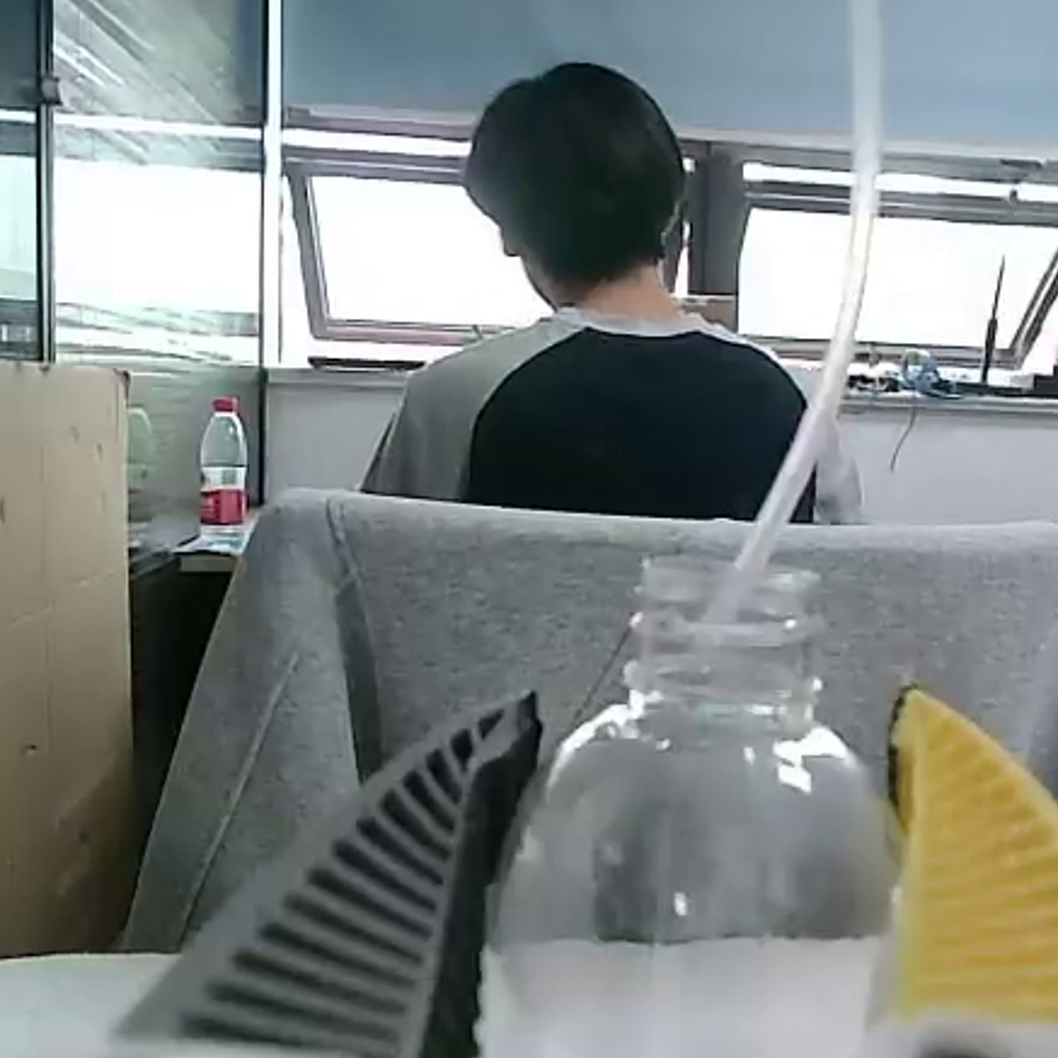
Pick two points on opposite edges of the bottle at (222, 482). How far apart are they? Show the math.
Actual size ≈ 17.3 cm
Endpoints: (222, 398), (222, 531)
Apparent size = 531 - 398 = 133 px
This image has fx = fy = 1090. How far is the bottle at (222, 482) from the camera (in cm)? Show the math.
Distance from the camera = focal length · actual size / apparent size = 1090 · 17.3 / 133 = 141.8 cm
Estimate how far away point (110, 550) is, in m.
1.141
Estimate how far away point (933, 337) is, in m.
2.364
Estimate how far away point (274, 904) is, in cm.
8.4
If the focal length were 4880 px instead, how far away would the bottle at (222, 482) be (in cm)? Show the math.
Distance from the camera = focal length · actual size / apparent size = 4880 · 17.3 / 133 = 634.8 cm
